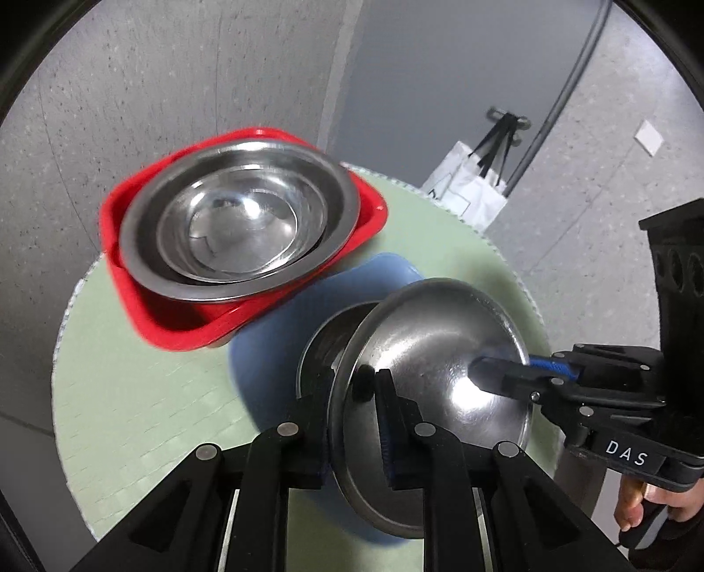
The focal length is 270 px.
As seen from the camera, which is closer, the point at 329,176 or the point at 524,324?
the point at 329,176

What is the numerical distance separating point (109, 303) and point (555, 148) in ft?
3.363

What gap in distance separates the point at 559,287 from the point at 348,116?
108.7 centimetres

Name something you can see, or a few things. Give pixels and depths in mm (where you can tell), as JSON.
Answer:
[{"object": "steel bowl", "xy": [440, 352], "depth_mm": 146}, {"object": "grey pipe", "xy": [568, 88]}, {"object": "red tub", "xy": [145, 308]}, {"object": "round green table", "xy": [132, 396], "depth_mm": 176}, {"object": "blue plate", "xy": [273, 352], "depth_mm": 217}]

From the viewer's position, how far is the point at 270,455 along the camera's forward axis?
65 millimetres

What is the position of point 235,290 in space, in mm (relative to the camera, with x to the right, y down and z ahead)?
(-70, -12, 161)

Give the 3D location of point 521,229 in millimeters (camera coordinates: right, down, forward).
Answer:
(563, -266, 767)

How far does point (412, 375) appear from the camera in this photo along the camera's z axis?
0.138 meters

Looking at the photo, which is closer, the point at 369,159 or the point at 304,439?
the point at 304,439

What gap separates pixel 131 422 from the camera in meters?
0.165

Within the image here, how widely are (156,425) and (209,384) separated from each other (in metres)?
0.060

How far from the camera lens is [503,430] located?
14.3 cm

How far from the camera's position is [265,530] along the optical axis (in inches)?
1.69

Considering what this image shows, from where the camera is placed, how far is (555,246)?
701mm

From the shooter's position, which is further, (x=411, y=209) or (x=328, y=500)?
(x=411, y=209)

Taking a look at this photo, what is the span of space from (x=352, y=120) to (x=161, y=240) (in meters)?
1.132

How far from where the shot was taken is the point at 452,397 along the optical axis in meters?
0.146

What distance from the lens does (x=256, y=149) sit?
0.242m
